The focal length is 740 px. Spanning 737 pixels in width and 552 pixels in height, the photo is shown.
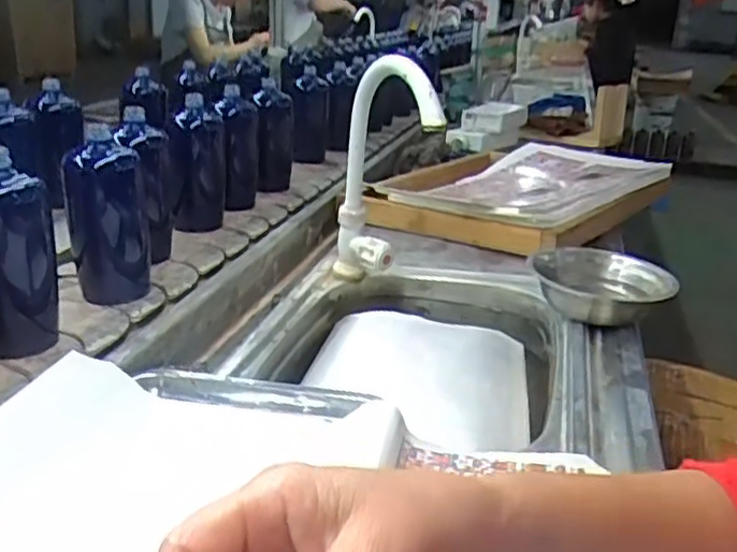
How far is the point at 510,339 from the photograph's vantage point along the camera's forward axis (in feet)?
3.032

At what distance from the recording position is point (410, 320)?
950mm

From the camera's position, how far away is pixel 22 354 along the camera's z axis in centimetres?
72.2

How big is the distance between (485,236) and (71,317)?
1.970 ft

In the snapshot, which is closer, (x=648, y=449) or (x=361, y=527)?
(x=361, y=527)

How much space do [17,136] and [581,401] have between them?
82.2 cm

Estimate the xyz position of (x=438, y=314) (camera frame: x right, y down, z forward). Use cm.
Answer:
(9.8, 5.3, 102.8)

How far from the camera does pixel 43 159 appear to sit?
1.078 m

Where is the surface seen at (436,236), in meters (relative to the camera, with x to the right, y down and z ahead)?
(0.108, -0.062, 1.168)

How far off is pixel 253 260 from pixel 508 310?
0.340 meters

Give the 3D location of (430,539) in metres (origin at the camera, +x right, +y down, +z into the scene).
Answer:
(0.020, 0.086, 0.240)

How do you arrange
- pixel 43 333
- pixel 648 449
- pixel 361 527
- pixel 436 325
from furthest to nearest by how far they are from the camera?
pixel 436 325, pixel 43 333, pixel 648 449, pixel 361 527

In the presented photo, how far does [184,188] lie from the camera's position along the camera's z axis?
107.3cm

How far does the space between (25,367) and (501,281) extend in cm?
59.3

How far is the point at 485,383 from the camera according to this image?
0.823m

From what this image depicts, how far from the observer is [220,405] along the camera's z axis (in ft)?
2.135

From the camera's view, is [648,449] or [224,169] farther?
[224,169]

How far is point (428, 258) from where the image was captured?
1075mm

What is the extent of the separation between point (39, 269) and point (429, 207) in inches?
23.63

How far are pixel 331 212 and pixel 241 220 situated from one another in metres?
0.146

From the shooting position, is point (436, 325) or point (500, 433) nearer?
point (500, 433)

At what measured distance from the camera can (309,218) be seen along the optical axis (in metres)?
1.166

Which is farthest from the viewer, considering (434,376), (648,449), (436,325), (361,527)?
(436,325)
